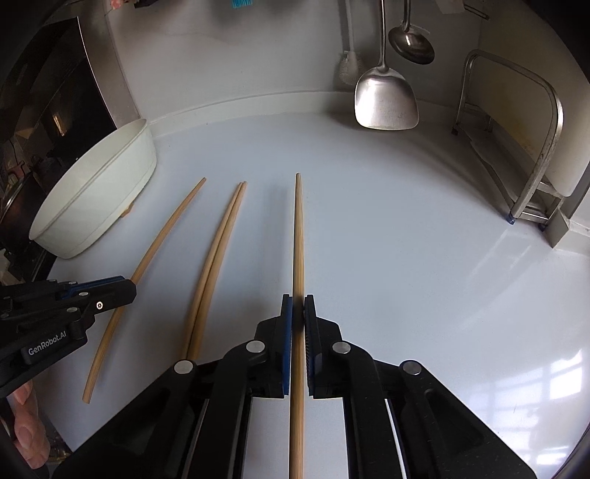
Which is the far one, the surface at column 329, row 168 or the surface at column 177, row 396?
the surface at column 329, row 168
Depth-wise, which is further back, the surface at column 217, row 104 or the surface at column 155, row 230?
the surface at column 217, row 104
Estimate the distance that separates the surface at column 329, row 168 and the surface at column 217, row 104.
292 mm
Compute the depth of the surface at column 272, row 314 in camera coordinates.
150 mm
In the actual world, the surface at column 279, row 250 is how far from the surface at column 272, row 314?
53 mm
What's the depth of the surface at column 354, row 124 in this frame?
301 mm
need distance the surface at column 155, row 230 to the surface at column 177, row 396
215 mm
